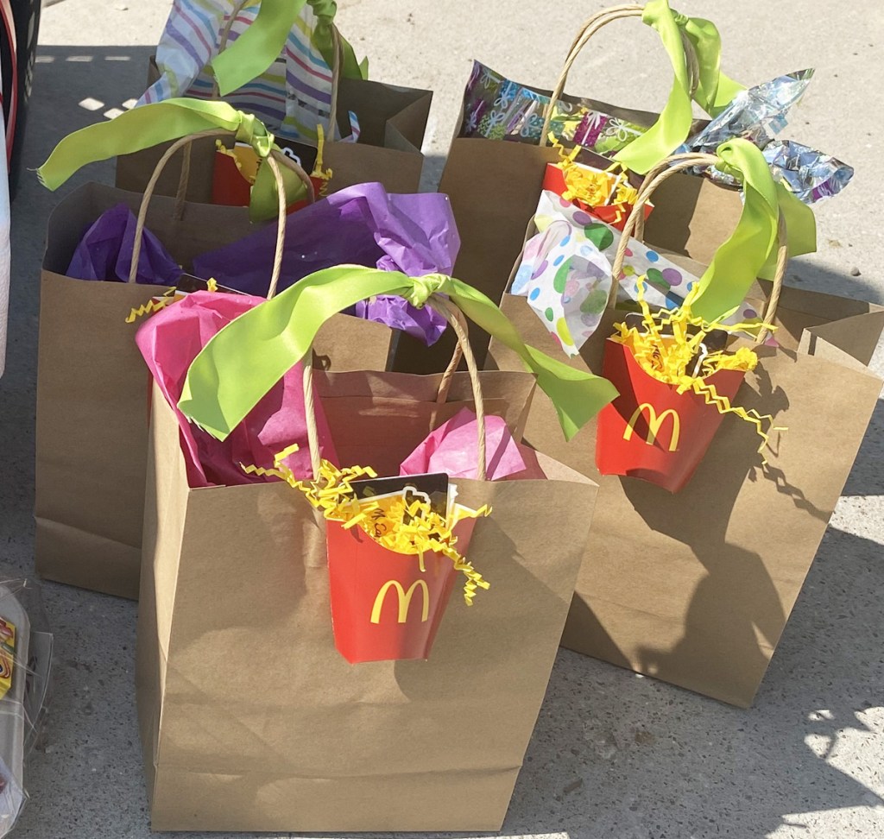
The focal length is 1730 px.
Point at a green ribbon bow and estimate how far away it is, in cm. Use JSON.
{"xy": [326, 297], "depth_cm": 101.7}
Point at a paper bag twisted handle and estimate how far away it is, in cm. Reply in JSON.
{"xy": [280, 193], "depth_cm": 113.0}
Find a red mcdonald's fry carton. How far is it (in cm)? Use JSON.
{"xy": [656, 422], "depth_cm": 119.4}
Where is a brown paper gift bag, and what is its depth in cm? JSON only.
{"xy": [292, 661], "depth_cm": 109.7}
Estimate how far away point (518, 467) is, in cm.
109.0
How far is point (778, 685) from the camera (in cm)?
138.4
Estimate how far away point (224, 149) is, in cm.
133.1
